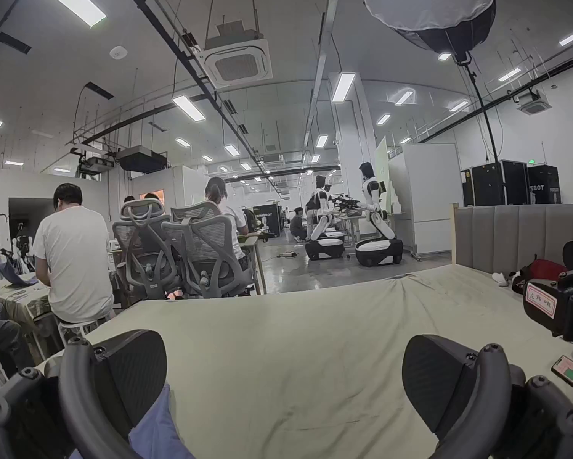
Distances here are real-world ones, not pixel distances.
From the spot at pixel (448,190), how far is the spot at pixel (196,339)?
About 369.6 centimetres.
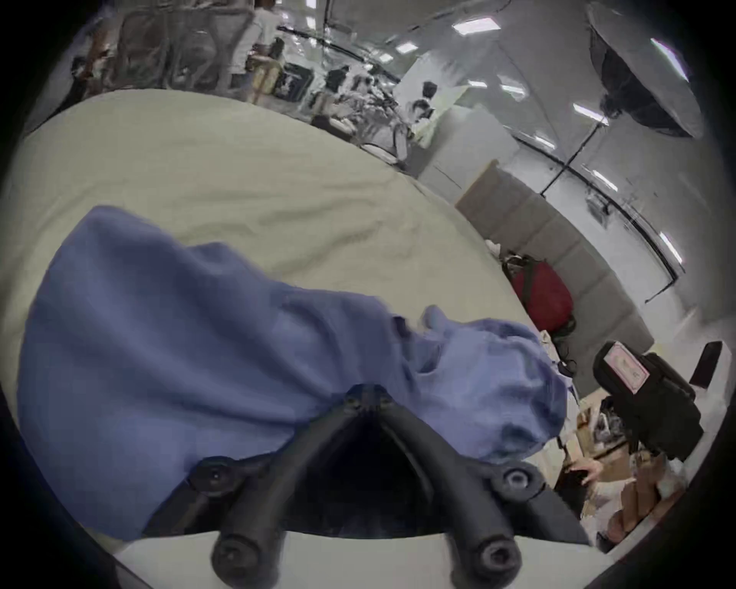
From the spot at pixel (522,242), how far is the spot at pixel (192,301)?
About 101.8 centimetres.
